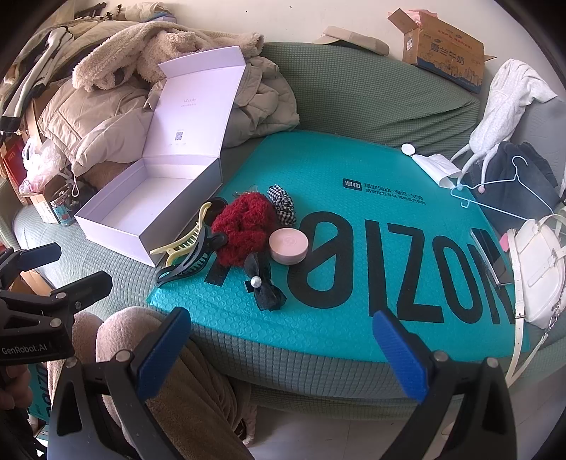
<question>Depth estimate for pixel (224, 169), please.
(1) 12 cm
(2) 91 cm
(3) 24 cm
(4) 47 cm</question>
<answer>4</answer>
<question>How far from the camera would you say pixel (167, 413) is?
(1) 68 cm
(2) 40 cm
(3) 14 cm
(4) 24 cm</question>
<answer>3</answer>
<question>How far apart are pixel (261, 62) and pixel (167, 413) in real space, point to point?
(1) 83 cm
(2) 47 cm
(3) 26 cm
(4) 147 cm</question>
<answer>1</answer>
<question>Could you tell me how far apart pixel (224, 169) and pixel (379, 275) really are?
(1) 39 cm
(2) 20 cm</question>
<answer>1</answer>
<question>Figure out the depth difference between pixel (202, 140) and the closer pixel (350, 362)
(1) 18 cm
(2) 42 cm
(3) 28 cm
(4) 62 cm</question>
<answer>1</answer>
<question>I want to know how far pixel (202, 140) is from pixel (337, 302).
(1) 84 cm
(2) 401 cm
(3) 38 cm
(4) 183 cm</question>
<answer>3</answer>
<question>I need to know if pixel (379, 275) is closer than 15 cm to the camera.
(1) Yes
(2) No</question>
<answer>2</answer>
